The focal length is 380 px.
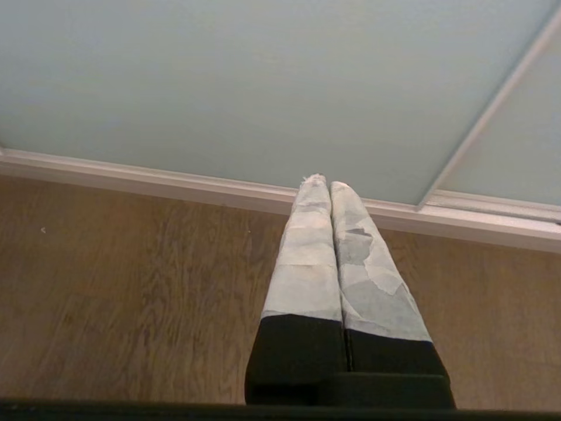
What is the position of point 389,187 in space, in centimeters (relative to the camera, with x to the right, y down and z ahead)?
(18.4, -3.8, 63.0)

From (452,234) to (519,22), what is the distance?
0.45m

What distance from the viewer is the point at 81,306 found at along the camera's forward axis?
2.220ft

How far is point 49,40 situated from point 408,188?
54.8 centimetres

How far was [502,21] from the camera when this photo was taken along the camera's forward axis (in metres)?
0.35

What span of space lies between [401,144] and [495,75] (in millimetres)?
150

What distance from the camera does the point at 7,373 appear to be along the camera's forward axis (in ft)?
2.06

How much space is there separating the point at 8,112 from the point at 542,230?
36.89 inches

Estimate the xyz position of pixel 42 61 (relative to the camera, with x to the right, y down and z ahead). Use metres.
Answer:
(-0.311, -0.195, 0.497)

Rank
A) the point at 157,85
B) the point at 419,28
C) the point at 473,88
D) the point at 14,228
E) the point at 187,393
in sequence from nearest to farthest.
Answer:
the point at 419,28
the point at 473,88
the point at 157,85
the point at 187,393
the point at 14,228

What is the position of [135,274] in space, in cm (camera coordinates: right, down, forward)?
(-26.7, 11.8, 70.3)

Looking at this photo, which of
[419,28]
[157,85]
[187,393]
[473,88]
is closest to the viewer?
[419,28]

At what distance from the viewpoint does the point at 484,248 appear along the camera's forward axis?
0.73m

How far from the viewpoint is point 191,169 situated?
687 mm

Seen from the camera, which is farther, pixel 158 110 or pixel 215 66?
pixel 158 110

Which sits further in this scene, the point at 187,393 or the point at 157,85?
the point at 187,393

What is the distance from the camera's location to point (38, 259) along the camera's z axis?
2.336ft

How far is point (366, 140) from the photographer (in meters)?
0.53

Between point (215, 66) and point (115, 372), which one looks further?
point (115, 372)

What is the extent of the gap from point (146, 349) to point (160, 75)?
1.468ft

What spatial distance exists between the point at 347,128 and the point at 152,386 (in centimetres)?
51.5

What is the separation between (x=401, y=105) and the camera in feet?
1.52

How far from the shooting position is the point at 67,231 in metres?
0.74
